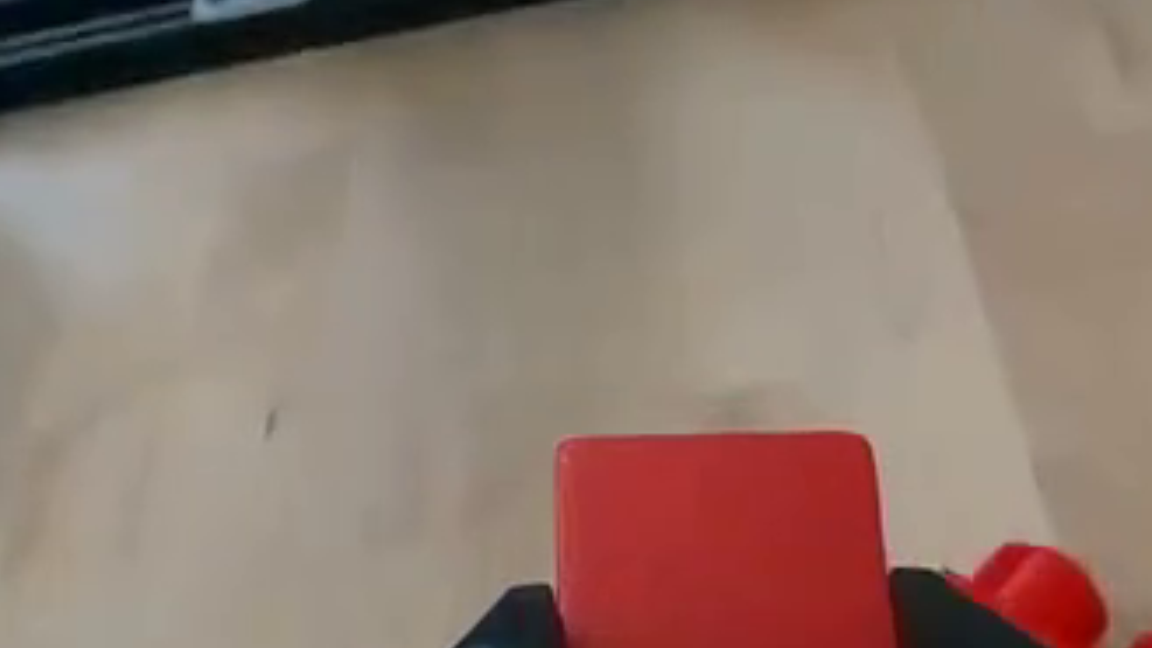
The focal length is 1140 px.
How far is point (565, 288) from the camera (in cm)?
33.7
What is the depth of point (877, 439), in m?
0.282
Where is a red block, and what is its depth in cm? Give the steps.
Location: (726, 590)
Edges: (566, 623), (891, 612)
Size in pixels = √((891 - 566)² + (623 - 612)²) = 325 px
Actual size ≈ 2.8 cm
Distance = focal length × actual size / size in pixels = 1140 × 2.8 / 325 = 9.8 cm
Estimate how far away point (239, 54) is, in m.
0.445
